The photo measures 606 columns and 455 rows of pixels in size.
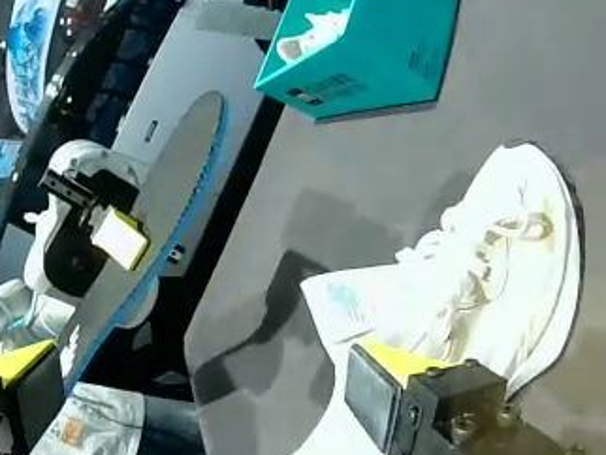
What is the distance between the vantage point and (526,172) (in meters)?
0.23

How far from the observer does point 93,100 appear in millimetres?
2297

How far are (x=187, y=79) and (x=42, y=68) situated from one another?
471.9 centimetres

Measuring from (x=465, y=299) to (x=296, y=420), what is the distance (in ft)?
1.03

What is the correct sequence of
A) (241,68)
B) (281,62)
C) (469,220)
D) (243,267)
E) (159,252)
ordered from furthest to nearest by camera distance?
(241,68) → (243,267) → (281,62) → (469,220) → (159,252)

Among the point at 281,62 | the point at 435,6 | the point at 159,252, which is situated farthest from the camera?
the point at 281,62

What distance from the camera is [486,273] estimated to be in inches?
8.63

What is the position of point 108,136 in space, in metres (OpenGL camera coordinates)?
(-1.280, 0.614, -2.378)

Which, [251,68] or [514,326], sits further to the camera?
[251,68]

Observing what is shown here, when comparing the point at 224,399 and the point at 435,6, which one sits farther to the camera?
the point at 224,399

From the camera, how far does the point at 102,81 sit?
2292 millimetres

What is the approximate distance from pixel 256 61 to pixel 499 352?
8.854ft

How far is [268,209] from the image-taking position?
0.83 meters

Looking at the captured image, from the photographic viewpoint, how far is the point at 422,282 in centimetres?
22.0

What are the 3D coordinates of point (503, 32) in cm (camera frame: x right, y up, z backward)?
(22.7, 19.5, -35.1)

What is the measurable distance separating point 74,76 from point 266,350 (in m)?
2.49

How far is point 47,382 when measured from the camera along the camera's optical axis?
0.281 feet

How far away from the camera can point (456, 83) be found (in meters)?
0.41

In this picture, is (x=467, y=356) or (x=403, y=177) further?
(x=403, y=177)

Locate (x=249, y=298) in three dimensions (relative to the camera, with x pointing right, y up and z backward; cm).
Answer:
(-9.7, -13.1, -73.2)

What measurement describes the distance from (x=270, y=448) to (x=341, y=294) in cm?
35.5

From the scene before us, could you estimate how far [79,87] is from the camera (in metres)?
2.25

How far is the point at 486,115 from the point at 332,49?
0.18 m
